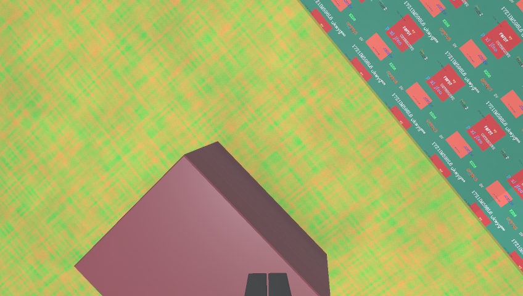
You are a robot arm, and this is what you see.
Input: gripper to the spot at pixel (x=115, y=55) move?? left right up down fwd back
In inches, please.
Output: left: 5.1 inches, up: 3.9 inches, forward: 7.6 inches
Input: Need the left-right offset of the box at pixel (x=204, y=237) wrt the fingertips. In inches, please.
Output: left: 1.6 inches
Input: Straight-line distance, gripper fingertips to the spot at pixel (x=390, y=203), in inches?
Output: 7.1 inches
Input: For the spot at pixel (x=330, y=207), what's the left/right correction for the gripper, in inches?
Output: right: 2.2 inches
